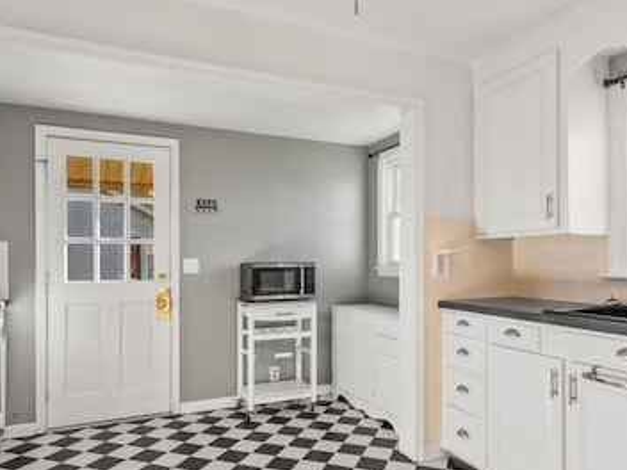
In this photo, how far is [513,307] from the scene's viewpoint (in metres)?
2.53

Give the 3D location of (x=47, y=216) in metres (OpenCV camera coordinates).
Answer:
(-1.83, -0.12, 3.49)

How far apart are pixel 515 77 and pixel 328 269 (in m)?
2.20

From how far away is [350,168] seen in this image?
451 centimetres

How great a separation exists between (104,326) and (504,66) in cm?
313

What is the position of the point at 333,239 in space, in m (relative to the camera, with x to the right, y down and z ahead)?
(0.18, 0.05, 4.40)

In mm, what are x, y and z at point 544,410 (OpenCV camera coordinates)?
(1039, 793, 2174)

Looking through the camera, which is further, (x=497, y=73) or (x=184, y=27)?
(x=497, y=73)

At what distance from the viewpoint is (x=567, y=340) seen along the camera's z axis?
2087mm

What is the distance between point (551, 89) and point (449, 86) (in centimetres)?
62

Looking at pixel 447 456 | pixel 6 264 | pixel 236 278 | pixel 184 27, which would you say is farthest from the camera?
pixel 236 278

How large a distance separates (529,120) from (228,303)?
8.31 feet

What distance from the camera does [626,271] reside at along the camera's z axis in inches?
101

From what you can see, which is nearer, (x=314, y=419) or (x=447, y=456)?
(x=447, y=456)

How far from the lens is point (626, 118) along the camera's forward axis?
2.61m

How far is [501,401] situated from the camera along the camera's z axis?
240cm

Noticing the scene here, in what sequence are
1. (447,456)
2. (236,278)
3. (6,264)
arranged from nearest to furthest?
(447,456) → (6,264) → (236,278)

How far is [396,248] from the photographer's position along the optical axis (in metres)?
4.30

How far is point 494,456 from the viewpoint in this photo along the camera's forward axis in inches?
95.8

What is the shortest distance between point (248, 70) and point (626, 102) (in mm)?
1959

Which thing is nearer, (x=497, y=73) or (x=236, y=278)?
(x=497, y=73)

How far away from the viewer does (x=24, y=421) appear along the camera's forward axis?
3336mm

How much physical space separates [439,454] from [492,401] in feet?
2.01
